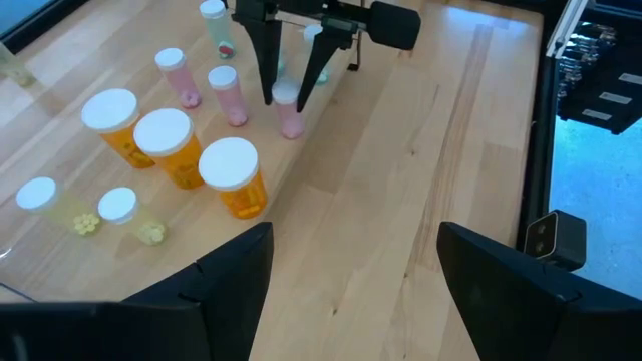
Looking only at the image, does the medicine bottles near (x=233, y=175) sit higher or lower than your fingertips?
higher
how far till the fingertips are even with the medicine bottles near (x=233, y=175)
5.2 inches
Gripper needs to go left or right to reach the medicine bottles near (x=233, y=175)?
left
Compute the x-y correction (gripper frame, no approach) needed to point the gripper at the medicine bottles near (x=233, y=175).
3.1 inches left, 0.8 inches down
